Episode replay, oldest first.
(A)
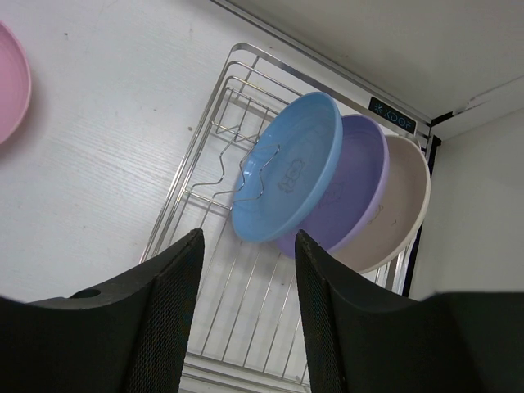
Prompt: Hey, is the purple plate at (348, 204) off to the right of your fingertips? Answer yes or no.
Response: Yes.

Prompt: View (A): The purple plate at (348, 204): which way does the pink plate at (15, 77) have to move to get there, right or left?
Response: Right.

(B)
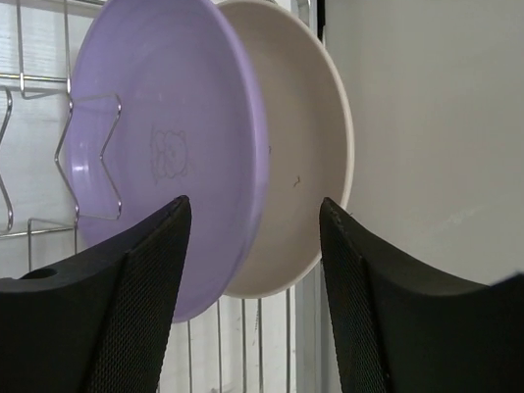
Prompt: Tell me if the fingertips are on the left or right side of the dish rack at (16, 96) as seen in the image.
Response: Right.

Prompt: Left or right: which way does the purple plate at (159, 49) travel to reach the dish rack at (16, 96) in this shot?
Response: Left.

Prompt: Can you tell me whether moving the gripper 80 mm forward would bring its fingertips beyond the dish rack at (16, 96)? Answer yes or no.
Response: No.

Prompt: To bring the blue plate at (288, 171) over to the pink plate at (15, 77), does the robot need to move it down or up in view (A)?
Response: Up.

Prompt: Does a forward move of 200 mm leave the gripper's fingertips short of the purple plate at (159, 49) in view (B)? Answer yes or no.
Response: No.

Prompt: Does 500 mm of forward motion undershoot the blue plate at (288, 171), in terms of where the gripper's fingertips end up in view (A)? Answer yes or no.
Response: No.

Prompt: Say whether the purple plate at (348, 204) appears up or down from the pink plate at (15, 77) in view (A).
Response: Down.

